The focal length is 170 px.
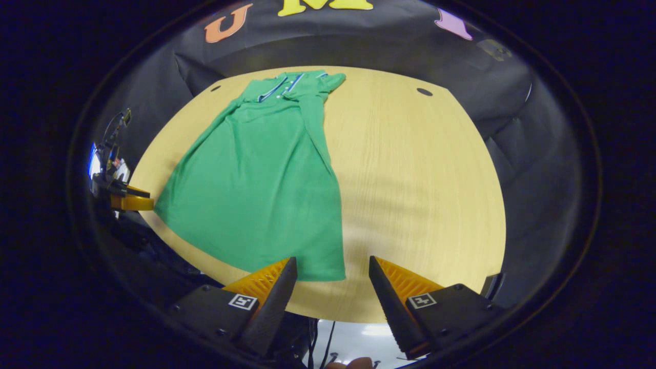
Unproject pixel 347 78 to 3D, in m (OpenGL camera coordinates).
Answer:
(0.056, 0.382, -0.396)

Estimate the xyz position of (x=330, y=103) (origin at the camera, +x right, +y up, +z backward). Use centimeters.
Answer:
(0.3, 21.3, -31.7)

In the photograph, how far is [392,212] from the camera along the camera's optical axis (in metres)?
0.195

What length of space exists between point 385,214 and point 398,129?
18.7 centimetres

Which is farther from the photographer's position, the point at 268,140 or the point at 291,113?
the point at 291,113

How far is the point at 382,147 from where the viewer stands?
24.6cm

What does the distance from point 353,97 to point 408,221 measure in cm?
32.8

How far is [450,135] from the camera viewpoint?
0.864 ft

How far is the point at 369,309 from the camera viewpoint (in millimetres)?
137

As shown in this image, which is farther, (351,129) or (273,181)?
(351,129)

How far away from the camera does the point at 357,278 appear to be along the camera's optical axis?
0.159 meters

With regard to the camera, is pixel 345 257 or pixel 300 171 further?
pixel 300 171

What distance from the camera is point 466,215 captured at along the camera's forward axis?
0.596 ft

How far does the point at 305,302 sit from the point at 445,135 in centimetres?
40.2

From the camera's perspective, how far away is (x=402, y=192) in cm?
20.7

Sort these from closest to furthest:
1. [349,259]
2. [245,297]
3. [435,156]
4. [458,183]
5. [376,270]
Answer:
[245,297] < [376,270] < [349,259] < [458,183] < [435,156]

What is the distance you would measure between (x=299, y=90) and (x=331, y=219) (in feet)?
1.153

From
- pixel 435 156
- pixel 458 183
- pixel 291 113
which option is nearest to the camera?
pixel 458 183

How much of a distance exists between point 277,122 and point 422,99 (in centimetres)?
39.1

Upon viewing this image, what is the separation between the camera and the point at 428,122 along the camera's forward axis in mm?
282

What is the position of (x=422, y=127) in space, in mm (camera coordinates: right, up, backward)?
(187, 139, -272)

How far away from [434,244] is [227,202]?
290 mm

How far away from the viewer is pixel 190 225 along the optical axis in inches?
7.37
